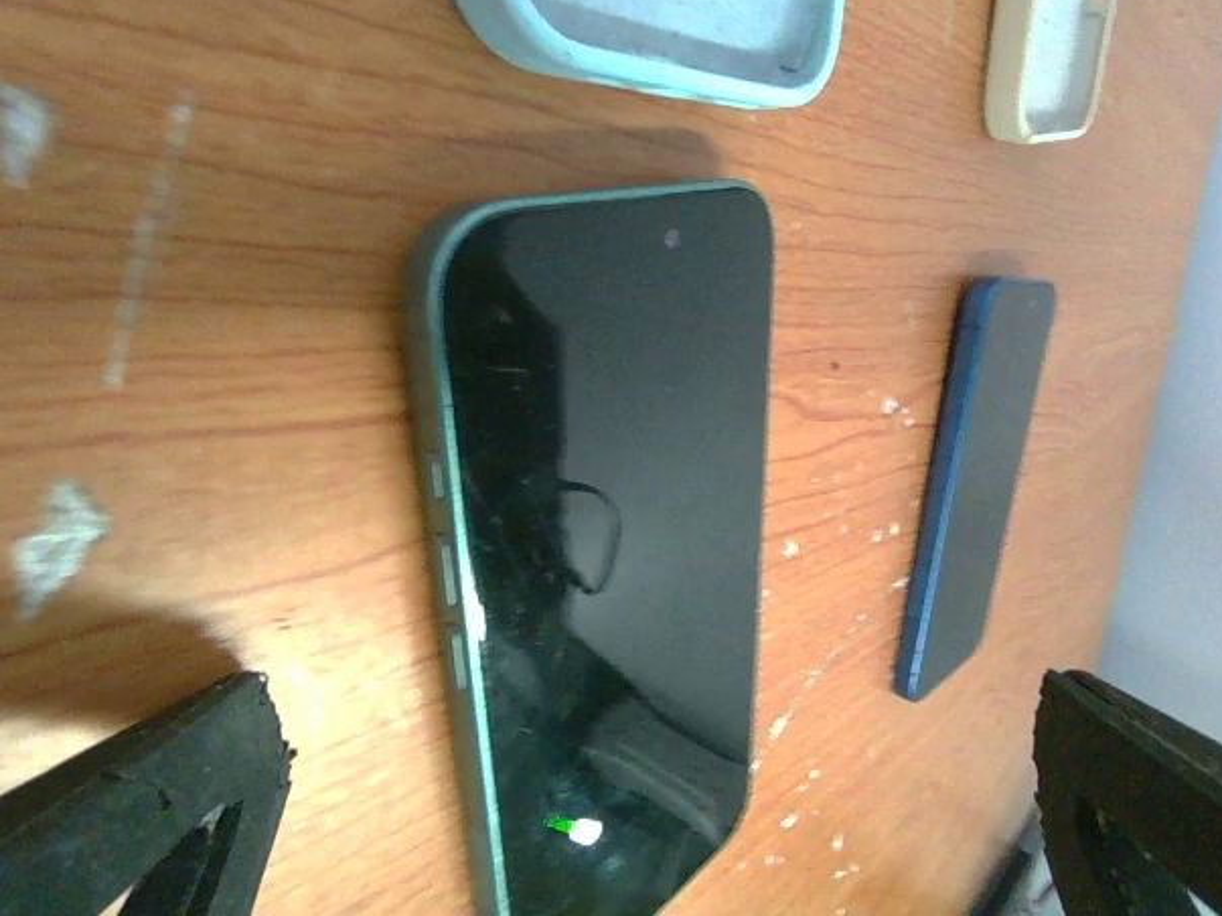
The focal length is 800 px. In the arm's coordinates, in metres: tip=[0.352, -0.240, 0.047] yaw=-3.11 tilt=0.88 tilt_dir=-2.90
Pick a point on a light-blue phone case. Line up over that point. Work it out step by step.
Light-blue phone case: at (649, 25)
Where the gripper would land: (498, 642)
Gap right in the image ≈ 0.036 m
Gap up in the image ≈ 0.086 m
Image right, in the arm's axes = (cos(yaw), sin(yaw)) = (cos(-3.11), sin(-3.11)) = (-1.000, -0.032)
Image up, in the arm's axes = (-sin(yaw), cos(yaw)) = (0.032, -1.000)
Move = gap right × image right + gap up × image up = 0.036 × (-1.000, -0.032) + 0.086 × (0.032, -1.000) = (-0.033, -0.087) m
Goal = tip + move = (0.352, -0.240) + (-0.033, -0.087) = (0.319, -0.327) m
Distance to move = √((-0.033)² + (-0.087)²) = 0.093 m
Already lined up (within 0.02 m)? 0.093 ≥ 0.02, so no
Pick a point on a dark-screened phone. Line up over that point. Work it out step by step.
Dark-screened phone: at (608, 531)
Where the gripper would land: (498, 642)
Gap right in the image ≈ 0.022 m
Gap up in the image ≈ 0.009 m
Image right, in the arm's axes = (cos(yaw), sin(yaw)) = (cos(-3.11), sin(-3.11)) = (-1.000, -0.032)
Image up, in the arm's axes = (-sin(yaw), cos(yaw)) = (0.032, -1.000)
Move = gap right × image right + gap up × image up = 0.022 × (-1.000, -0.032) + 0.009 × (0.032, -1.000) = (-0.022, -0.010) m
Goal = tip + move = (0.352, -0.240) + (-0.022, -0.010) = (0.330, -0.250) m
Distance to move = √((-0.022)² + (-0.010)²) = 0.024 m
Already lined up (within 0.02 m)? 0.024 ≥ 0.02, so no
